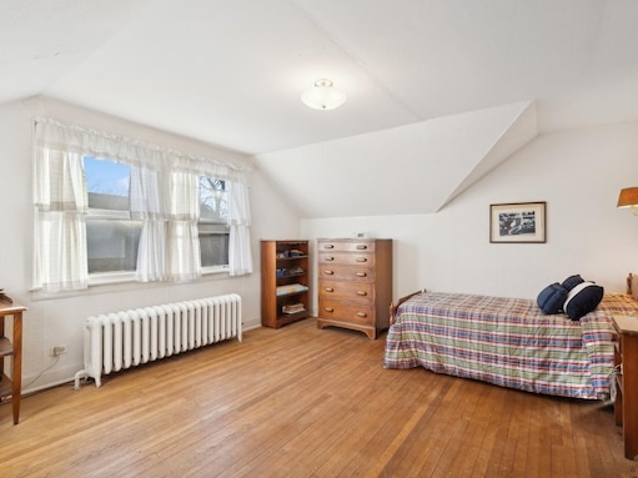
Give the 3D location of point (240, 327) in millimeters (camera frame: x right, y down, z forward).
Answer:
(-934, 1074, 4023)

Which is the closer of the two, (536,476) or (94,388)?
(536,476)

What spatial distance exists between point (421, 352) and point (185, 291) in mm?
2622

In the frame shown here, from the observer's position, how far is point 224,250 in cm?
438

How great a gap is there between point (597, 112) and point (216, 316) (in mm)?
4344

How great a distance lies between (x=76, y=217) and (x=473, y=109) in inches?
141

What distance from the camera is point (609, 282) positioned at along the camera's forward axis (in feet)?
10.4

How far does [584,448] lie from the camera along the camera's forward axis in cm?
182

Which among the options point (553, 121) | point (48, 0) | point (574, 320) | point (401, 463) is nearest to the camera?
point (48, 0)

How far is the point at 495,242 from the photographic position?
12.2 ft

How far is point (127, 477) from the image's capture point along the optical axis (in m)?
1.76

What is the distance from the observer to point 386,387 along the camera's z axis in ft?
8.91

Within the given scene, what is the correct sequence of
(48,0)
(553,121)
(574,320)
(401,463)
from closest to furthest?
(48,0), (401,463), (574,320), (553,121)

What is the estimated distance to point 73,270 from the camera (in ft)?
9.63

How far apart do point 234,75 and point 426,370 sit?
2.98 meters

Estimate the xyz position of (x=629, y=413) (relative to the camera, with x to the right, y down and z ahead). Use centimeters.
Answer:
(174, 98, 170)

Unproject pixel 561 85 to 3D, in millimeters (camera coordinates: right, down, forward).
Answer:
(1840, -1162, 2376)

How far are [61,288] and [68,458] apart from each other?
57.6 inches

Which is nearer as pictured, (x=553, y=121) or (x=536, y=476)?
(x=536, y=476)

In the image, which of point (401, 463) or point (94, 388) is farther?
point (94, 388)

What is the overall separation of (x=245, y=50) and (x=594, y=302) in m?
3.17

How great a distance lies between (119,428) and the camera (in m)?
2.23

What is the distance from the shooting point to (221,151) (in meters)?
4.24
